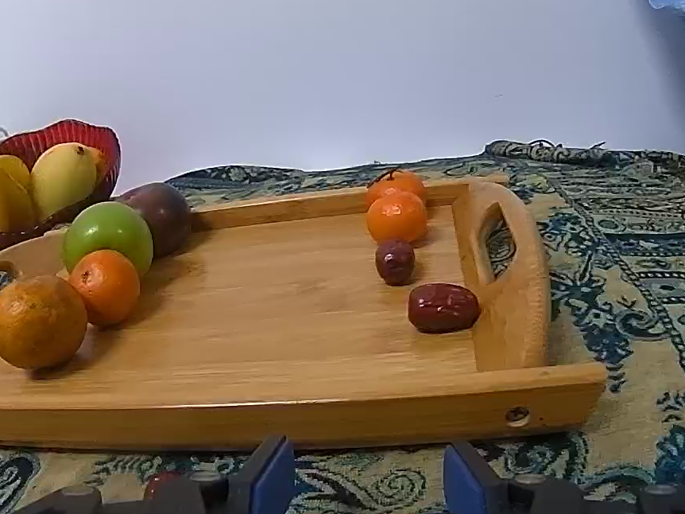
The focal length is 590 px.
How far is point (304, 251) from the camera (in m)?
0.366
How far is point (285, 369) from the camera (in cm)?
25.2
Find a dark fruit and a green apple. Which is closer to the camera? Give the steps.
Dark fruit: pixel (437, 306), depth ≈ 25.4 cm
Green apple: pixel (110, 223), depth ≈ 32.4 cm
Compare the depths: 25.4 < 32.4
Closer to the camera: dark fruit
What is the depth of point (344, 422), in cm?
20.3
